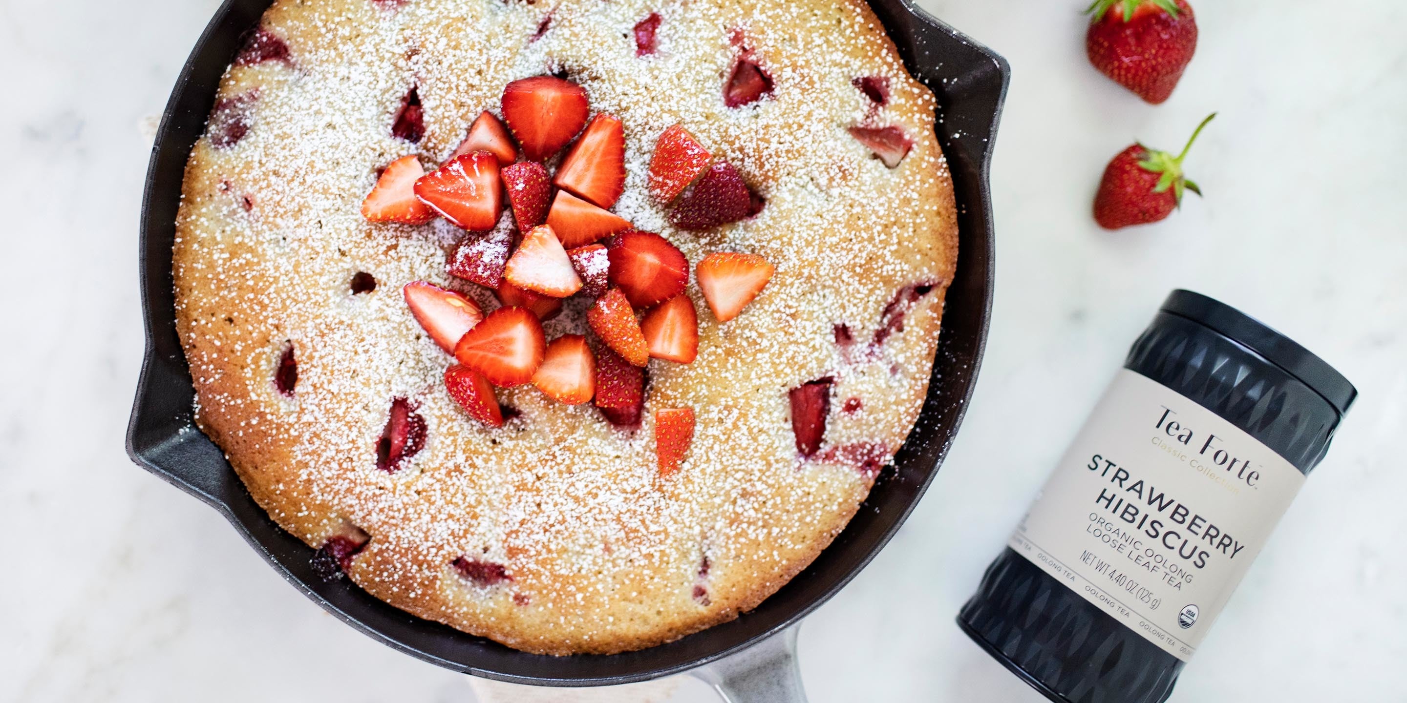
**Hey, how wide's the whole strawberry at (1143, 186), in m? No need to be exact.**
0.03 metres

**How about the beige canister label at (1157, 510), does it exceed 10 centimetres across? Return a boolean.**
False

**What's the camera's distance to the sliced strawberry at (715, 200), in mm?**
352 millimetres

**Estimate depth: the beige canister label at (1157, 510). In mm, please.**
378 millimetres

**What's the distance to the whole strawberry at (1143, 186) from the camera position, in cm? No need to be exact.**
42 centimetres

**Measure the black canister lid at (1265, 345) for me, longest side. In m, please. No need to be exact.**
0.07 metres

